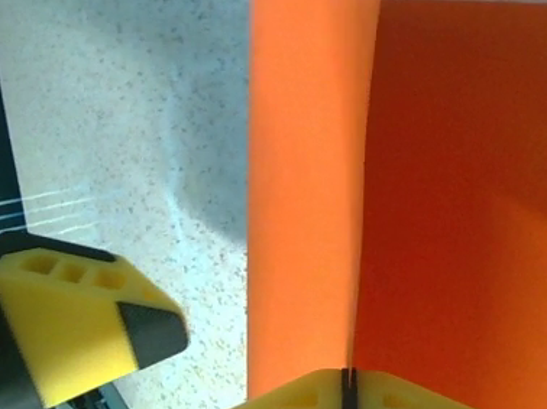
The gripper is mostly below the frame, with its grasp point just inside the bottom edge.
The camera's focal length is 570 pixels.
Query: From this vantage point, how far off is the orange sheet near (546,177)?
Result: approximately 10.9 cm
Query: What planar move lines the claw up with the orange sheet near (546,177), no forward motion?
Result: right 3.7 cm and up 2.6 cm
